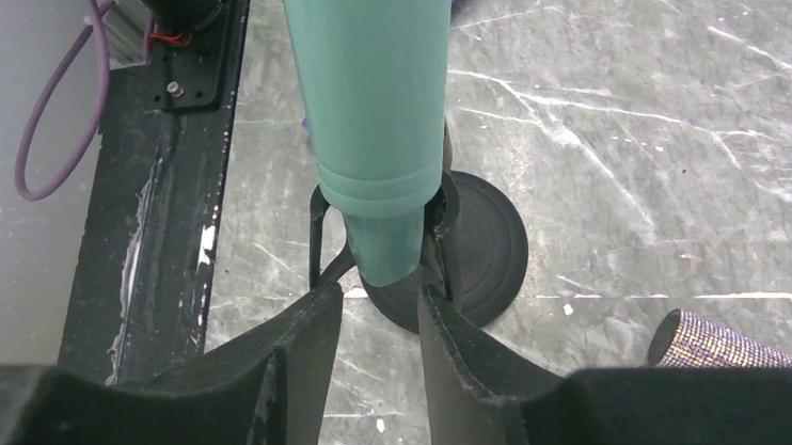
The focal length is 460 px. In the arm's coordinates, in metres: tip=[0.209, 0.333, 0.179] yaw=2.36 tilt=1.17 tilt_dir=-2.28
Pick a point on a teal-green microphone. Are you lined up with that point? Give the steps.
Teal-green microphone: pixel (368, 27)
Spot straight below the gripper: (373, 294)
Error right in the picture ≈ 0.016 m
Error up in the picture ≈ 0.033 m
Picture right, in the arm's axes = (cos(yaw), sin(yaw)) = (cos(2.36), sin(2.36)) = (-0.710, 0.704)
Picture up, in the arm's axes = (-sin(yaw), cos(yaw)) = (-0.704, -0.710)
Move = error right · picture right + error up · picture up = 0.016 · (-0.710, 0.704) + 0.033 · (-0.704, -0.710) = (-0.035, -0.012) m
Goal = tip + move = (0.209, 0.333) + (-0.035, -0.012) = (0.174, 0.321) m
Length of the move = √((-0.035)² + (-0.012)²) = 0.037 m
Lined up (within 0.02 m)? 0.037 ≥ 0.02, so no
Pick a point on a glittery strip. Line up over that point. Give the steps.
Glittery strip: pixel (708, 345)
Spot straight below the gripper: (373, 294)
Error right in the picture ≈ 0.151 m
Error up in the picture ≈ -0.010 m
Picture right, in the arm's axes = (cos(yaw), sin(yaw)) = (cos(2.36), sin(2.36)) = (-0.710, 0.704)
Picture up, in the arm's axes = (-sin(yaw), cos(yaw)) = (-0.704, -0.710)
Move = error right · picture right + error up · picture up = 0.151 · (-0.710, 0.704) + (-0.010) · (-0.704, -0.710) = (-0.100, 0.113) m
Goal = tip + move = (0.209, 0.333) + (-0.100, 0.113) = (0.109, 0.446) m
Length of the move = √((-0.100)² + 0.113²) = 0.151 m
Lined up already (within 0.02 m)? 0.151 ≥ 0.02, so no
